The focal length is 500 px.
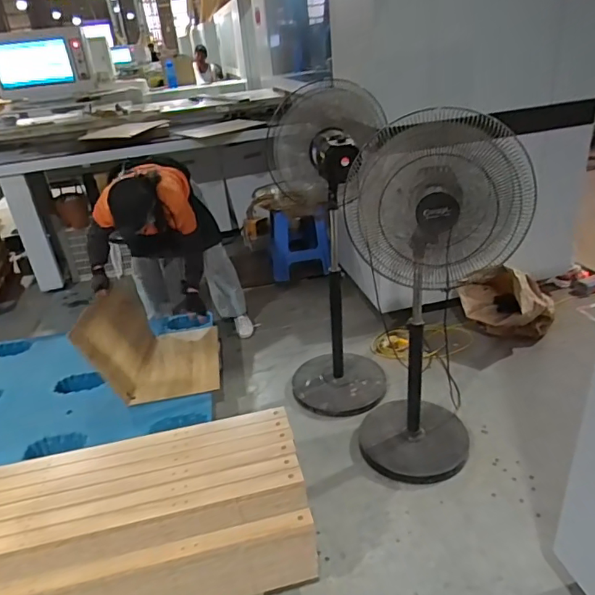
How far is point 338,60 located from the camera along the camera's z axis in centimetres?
223.1

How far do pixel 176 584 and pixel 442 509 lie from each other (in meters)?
0.88

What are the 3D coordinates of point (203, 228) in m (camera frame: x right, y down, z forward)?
(-0.424, -0.315, 2.246)

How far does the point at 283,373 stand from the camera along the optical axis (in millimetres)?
2237

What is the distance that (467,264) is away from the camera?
140.0cm

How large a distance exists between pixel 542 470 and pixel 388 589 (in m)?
0.68

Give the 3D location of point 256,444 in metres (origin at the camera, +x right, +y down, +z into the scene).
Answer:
(-0.111, 0.400, 1.345)

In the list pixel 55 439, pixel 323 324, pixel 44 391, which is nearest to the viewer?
pixel 55 439

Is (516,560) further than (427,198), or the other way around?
(516,560)

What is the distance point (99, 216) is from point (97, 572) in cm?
138.2

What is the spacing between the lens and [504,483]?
5.431 feet

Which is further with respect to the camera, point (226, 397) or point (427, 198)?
point (226, 397)

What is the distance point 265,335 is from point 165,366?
56.2 centimetres

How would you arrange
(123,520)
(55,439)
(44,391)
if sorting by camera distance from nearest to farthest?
1. (123,520)
2. (55,439)
3. (44,391)

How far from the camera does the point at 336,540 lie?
1542mm

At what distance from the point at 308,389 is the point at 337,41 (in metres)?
1.51

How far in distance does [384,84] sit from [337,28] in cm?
33.7

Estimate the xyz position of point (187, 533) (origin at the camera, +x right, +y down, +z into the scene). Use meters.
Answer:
(-0.263, 0.567, 1.189)

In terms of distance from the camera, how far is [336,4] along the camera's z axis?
2109 millimetres

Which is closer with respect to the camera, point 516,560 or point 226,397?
point 516,560

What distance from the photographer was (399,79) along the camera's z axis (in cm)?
203.6

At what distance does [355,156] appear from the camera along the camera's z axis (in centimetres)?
163.9

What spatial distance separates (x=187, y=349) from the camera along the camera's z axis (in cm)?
226.1
